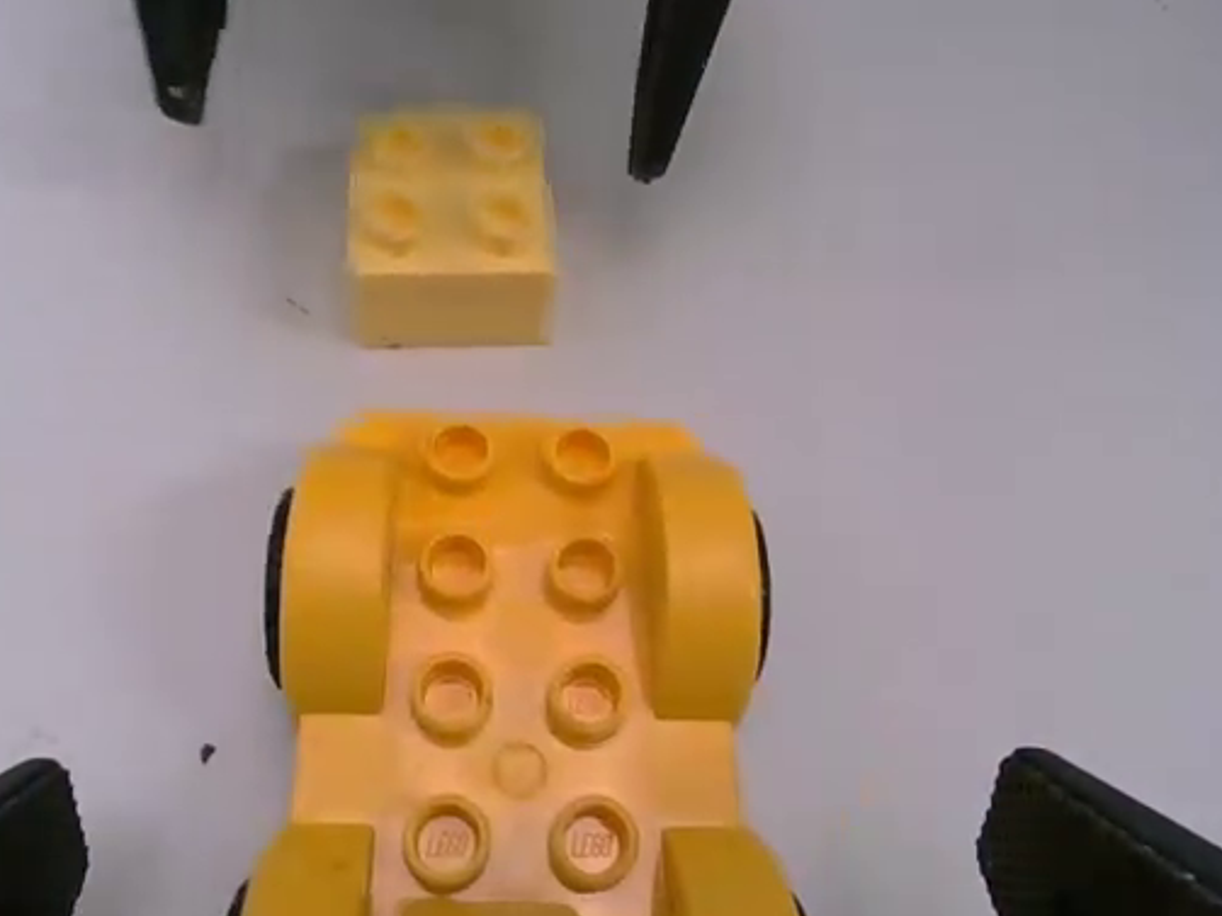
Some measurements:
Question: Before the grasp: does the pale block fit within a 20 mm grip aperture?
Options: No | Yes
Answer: No

